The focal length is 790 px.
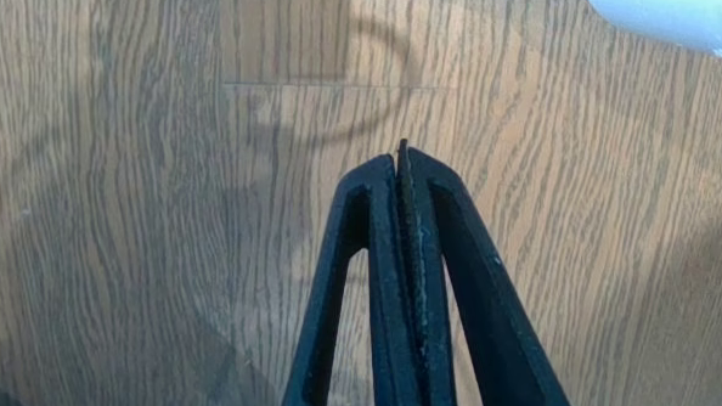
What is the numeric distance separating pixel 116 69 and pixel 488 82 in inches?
7.71

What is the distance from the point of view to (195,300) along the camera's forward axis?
0.464 meters

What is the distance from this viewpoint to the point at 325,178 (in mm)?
434

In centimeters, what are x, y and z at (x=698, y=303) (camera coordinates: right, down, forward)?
(20.0, 6.0, 47.2)

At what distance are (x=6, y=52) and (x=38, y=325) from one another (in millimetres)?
168

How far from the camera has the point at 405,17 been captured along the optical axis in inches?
15.78

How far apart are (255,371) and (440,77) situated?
21.5 centimetres

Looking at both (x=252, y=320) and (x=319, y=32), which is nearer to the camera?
(x=319, y=32)

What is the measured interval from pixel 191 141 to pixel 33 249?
0.390 feet

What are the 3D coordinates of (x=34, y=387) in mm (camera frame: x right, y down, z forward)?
(-208, 117, 489)

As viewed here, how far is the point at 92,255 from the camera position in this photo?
1.482 feet

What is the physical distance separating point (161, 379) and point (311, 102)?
204mm

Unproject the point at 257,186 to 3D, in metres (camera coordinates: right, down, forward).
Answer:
(-0.059, -0.009, 0.435)

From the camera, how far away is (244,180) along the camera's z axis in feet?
1.424

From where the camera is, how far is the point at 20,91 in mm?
413

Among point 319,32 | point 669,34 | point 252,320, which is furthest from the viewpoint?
point 252,320

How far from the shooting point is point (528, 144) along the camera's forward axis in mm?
430

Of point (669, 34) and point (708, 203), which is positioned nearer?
point (669, 34)

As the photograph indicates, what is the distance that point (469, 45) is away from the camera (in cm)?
40.7

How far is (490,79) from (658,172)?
0.360 ft

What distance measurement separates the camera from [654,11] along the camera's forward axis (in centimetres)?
26.5

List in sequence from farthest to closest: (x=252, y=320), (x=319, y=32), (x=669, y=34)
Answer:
(x=252, y=320) > (x=319, y=32) > (x=669, y=34)
